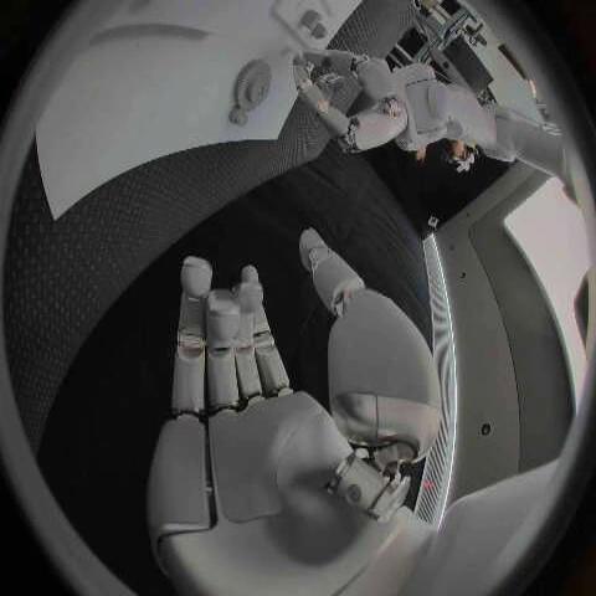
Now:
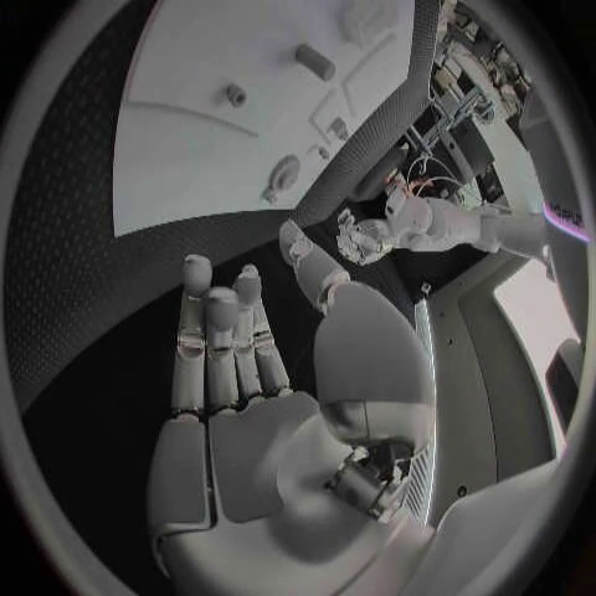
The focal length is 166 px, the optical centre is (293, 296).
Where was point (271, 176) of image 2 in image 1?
[234, 90]
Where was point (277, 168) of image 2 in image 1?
[241, 78]
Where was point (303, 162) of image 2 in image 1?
[274, 68]
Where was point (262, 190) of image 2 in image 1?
[227, 110]
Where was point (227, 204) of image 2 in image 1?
[183, 135]
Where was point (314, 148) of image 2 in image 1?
[286, 52]
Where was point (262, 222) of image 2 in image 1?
[240, 160]
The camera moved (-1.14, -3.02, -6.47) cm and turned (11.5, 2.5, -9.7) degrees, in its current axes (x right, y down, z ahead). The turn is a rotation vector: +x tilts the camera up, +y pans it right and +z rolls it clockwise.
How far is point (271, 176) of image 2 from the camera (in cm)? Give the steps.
Same point in image 1: (234, 90)
Lens distortion: too large to triangulate
Estimated depth ~ 24.5 cm
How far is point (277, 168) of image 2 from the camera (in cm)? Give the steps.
Same point in image 1: (241, 78)
Lens distortion: too large to triangulate
Estimated depth ~ 23.5 cm
